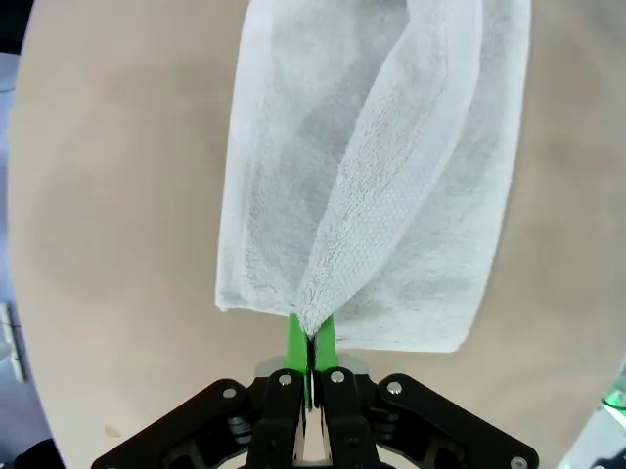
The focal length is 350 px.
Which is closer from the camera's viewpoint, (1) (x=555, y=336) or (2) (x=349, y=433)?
(2) (x=349, y=433)

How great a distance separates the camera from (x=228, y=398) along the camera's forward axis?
0.339ft

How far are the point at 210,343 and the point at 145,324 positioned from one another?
0.178 ft

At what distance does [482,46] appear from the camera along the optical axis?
0.608 ft

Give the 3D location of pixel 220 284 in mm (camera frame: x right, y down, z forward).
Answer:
(-62, 30, 235)

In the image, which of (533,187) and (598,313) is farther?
(598,313)

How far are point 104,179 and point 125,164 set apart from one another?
0.022m

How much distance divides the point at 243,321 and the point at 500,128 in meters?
0.217

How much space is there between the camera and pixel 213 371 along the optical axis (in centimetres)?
25.4

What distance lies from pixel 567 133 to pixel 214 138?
0.793ft

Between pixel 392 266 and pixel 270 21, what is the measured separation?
0.572 ft

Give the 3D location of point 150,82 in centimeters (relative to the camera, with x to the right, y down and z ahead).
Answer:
(-10.7, -10.5, 20.2)

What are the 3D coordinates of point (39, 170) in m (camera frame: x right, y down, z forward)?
(-0.216, -0.056, 0.219)

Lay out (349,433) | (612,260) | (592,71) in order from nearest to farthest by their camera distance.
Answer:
1. (349,433)
2. (592,71)
3. (612,260)

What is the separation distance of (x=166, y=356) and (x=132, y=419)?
9.8 cm

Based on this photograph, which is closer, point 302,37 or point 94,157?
point 302,37

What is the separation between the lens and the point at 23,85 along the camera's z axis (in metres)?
0.201

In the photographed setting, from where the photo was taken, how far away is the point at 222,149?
0.212 meters

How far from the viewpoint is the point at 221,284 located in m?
0.235

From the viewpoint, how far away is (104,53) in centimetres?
19.6

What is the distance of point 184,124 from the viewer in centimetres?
20.9

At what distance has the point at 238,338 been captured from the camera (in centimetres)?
24.5

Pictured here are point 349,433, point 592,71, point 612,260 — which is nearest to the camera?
point 349,433
